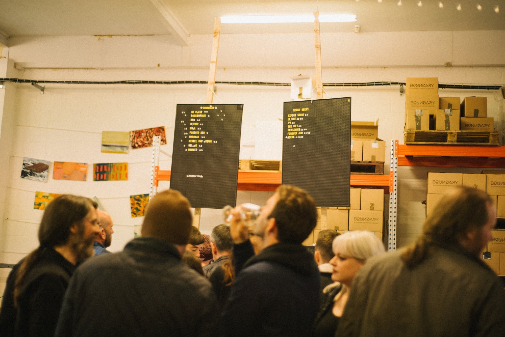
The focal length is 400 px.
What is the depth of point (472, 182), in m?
4.703
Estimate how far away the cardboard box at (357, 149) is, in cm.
508.6
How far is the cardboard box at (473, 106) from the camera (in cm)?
499.2
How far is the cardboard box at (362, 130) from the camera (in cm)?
530.1
